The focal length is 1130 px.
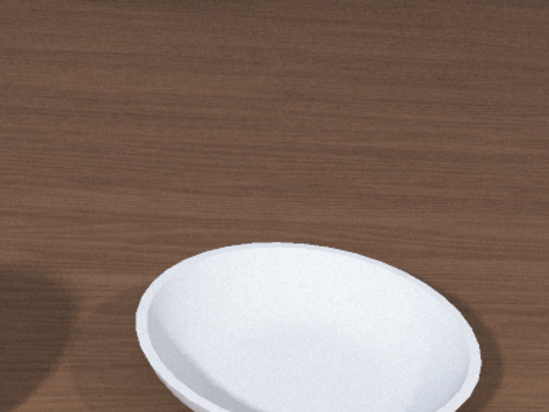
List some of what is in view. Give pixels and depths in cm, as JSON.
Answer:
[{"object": "bowl", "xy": [307, 346], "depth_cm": 33.5}]

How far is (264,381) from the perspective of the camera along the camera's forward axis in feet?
1.04

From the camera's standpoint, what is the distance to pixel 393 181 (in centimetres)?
45.2

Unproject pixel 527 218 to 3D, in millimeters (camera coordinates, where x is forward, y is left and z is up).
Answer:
(436, -97, -5)

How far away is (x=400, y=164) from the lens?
466 mm

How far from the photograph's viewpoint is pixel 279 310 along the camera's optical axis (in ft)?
1.14

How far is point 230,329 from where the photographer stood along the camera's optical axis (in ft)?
1.11

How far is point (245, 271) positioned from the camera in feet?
1.15

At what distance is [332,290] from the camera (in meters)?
0.35

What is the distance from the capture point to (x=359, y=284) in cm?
35.1
